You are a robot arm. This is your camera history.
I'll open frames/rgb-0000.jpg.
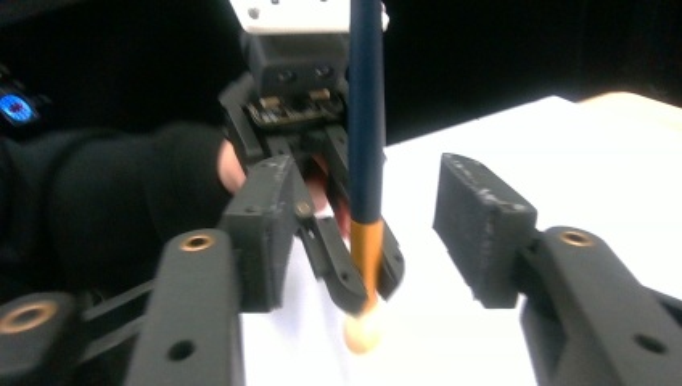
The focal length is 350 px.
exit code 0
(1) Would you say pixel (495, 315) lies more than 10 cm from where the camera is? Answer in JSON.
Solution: {"result": true}
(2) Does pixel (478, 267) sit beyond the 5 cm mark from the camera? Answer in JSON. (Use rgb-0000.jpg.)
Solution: {"result": true}
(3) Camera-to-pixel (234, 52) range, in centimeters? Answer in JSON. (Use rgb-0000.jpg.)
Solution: {"result_cm": 95.8}
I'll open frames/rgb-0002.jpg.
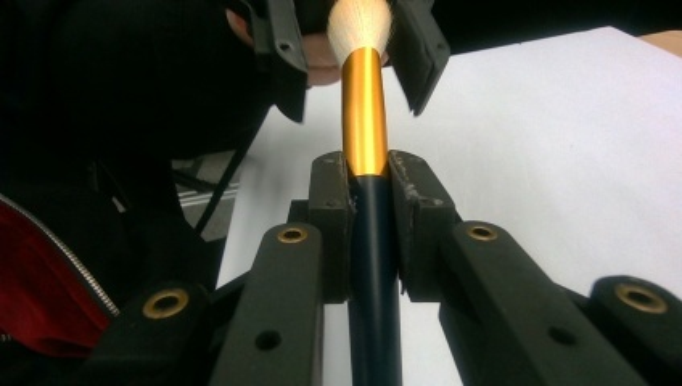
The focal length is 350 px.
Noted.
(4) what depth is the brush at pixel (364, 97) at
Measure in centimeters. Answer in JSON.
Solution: {"result_cm": 10.5}
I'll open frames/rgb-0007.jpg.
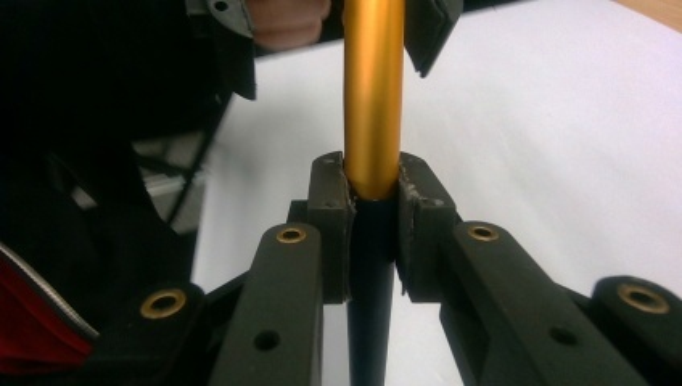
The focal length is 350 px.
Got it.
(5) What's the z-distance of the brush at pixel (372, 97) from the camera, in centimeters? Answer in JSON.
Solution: {"result_cm": 8.5}
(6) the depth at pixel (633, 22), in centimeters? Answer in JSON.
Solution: {"result_cm": 38.6}
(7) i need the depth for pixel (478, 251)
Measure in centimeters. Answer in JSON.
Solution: {"result_cm": 6.8}
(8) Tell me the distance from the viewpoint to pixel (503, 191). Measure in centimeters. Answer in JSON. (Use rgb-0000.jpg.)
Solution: {"result_cm": 8.1}
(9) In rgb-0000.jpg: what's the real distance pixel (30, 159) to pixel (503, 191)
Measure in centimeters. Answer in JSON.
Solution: {"result_cm": 36.2}
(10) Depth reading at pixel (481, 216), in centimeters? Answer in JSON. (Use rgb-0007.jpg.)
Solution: {"result_cm": 25.0}
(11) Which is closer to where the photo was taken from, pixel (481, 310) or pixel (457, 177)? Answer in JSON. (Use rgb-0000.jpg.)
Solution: {"result": "pixel (457, 177)"}
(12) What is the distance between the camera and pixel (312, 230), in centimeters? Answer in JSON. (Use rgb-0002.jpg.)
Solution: {"result_cm": 7.5}
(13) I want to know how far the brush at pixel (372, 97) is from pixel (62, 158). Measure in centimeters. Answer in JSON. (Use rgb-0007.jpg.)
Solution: {"result_cm": 40.6}
